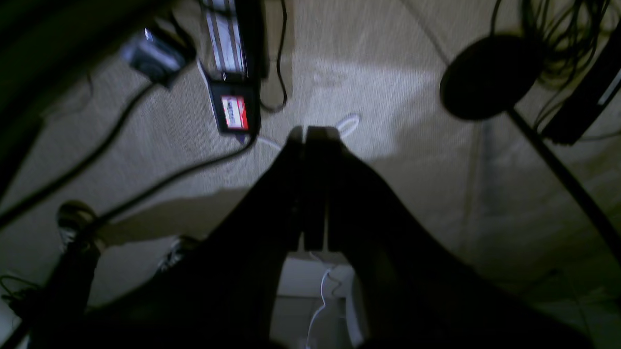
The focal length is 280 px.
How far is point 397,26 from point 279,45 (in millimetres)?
255

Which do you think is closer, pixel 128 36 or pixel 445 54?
pixel 128 36

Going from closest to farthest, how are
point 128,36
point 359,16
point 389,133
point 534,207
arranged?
point 128,36
point 359,16
point 389,133
point 534,207

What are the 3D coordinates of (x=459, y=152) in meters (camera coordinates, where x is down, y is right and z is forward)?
(-0.066, 0.450, 0.841)

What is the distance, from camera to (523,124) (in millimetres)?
558

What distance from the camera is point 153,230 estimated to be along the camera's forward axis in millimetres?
1098

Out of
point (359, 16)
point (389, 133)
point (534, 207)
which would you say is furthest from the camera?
point (534, 207)

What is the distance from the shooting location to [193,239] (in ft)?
3.73

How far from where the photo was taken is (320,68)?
25.98 inches

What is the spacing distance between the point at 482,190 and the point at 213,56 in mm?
924

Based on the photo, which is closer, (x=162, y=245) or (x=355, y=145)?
(x=355, y=145)

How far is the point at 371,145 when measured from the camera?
2.678ft

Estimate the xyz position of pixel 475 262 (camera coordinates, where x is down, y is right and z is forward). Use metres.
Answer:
(0.413, 0.774, 1.303)

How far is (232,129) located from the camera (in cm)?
66.1

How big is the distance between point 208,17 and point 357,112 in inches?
15.72

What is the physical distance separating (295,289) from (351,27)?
127.4 cm

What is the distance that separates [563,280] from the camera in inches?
53.56

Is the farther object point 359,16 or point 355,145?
point 355,145

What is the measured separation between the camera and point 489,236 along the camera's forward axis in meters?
1.16

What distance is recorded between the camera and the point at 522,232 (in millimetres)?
1139

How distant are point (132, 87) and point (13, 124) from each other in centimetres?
62.2

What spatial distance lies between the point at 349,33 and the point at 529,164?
723mm

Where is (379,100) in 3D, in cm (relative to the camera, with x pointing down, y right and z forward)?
(-18.9, 17.6, 71.8)
